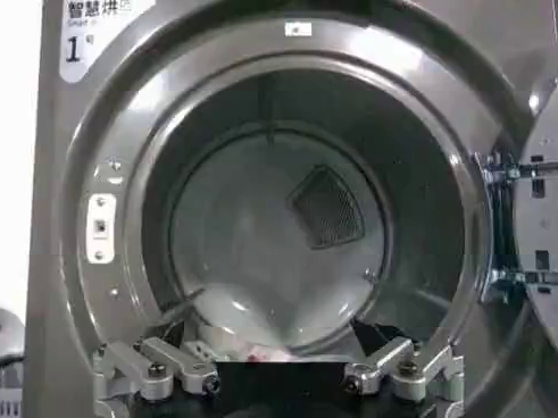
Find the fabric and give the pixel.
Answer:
(265, 353)

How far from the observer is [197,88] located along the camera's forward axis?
0.599 feet

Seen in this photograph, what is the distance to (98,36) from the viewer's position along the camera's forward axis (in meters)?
0.181

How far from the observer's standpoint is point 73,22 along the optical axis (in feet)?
0.591

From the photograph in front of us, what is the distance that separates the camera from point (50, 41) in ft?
0.580

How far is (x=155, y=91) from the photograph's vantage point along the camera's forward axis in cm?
18.2

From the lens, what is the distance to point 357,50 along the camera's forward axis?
186 mm
